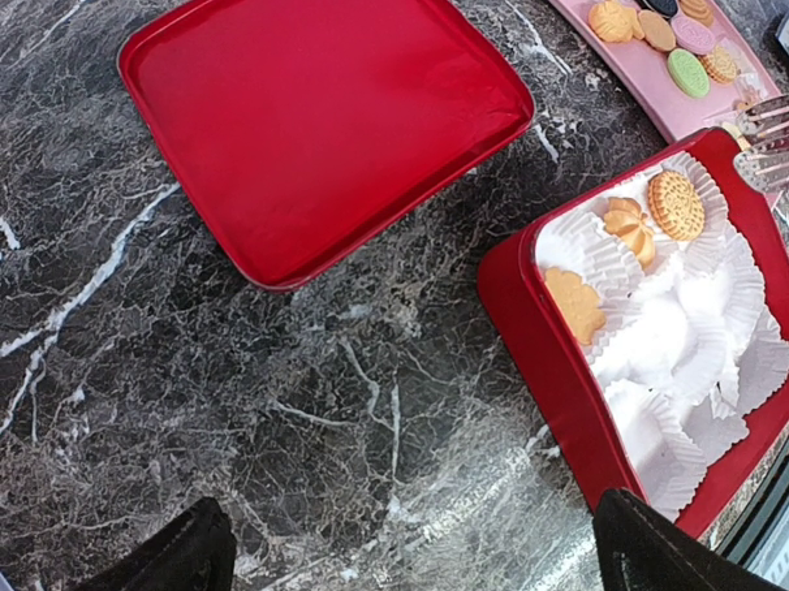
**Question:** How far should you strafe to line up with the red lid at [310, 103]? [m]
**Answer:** 0.054 left

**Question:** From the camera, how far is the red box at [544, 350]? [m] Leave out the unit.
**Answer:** 0.187

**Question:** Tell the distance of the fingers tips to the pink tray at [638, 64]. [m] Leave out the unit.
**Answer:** 0.336

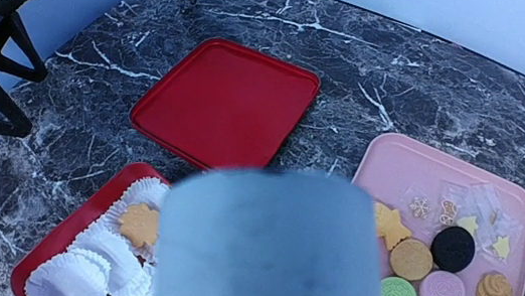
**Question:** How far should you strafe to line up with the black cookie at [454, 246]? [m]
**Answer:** 0.180 right

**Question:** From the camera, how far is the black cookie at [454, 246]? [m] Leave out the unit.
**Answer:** 0.279

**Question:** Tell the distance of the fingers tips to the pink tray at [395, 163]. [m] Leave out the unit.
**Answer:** 0.300

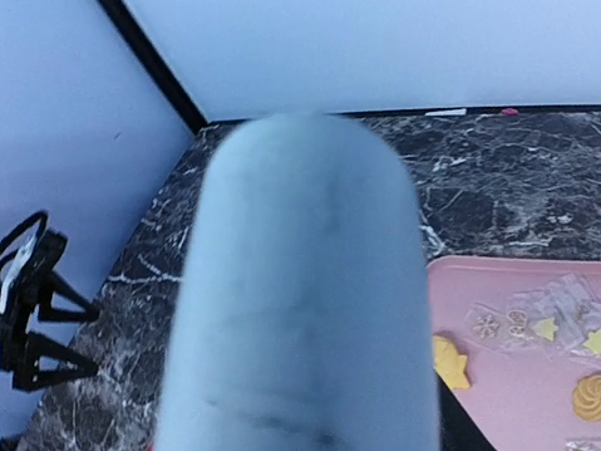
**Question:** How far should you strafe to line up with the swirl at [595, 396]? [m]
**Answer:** 0.217 right

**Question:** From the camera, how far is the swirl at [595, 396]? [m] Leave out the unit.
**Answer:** 0.273

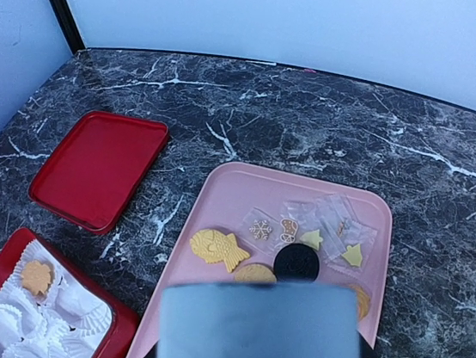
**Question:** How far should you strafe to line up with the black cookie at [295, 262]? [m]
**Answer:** 0.035 right

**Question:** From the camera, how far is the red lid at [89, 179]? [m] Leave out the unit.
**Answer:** 0.367

